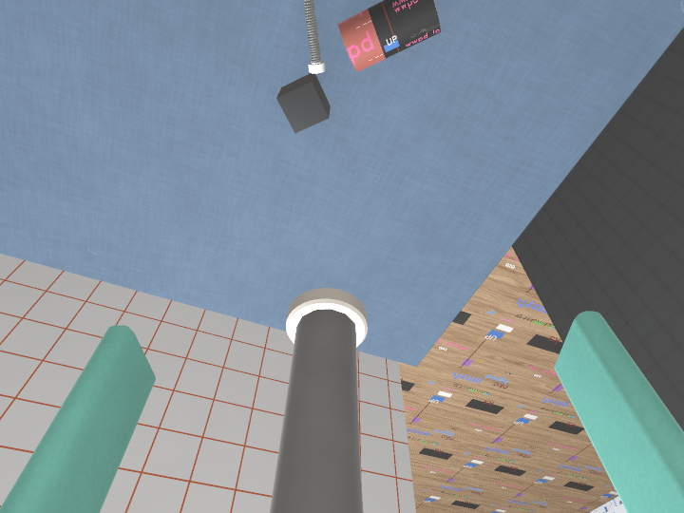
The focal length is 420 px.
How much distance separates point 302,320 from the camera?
43.9cm

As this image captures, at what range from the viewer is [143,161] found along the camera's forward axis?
361mm

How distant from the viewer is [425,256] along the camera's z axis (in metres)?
0.419

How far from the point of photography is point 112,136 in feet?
1.143

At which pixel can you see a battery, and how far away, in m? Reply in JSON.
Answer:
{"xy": [388, 29], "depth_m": 0.269}

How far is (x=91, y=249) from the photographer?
420 millimetres

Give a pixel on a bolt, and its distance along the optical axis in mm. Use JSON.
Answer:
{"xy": [313, 39], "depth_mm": 293}

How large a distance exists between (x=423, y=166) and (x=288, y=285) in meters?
0.187

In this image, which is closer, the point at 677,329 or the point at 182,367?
the point at 182,367

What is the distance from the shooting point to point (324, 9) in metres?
0.291

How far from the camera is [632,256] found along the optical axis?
25.12 inches

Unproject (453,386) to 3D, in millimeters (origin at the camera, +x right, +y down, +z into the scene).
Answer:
(419, 487, 1571)

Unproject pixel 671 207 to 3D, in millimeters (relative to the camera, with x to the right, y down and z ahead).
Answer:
(474, -70, 602)

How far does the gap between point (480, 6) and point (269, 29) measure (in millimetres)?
148

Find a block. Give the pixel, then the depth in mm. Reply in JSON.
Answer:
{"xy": [304, 103], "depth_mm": 302}

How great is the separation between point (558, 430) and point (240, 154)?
1886mm

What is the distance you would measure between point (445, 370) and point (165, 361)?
1.225m

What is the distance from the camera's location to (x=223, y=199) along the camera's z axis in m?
0.383

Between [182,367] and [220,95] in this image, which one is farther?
[182,367]

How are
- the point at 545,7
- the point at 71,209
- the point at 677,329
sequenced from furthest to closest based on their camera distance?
the point at 677,329, the point at 71,209, the point at 545,7
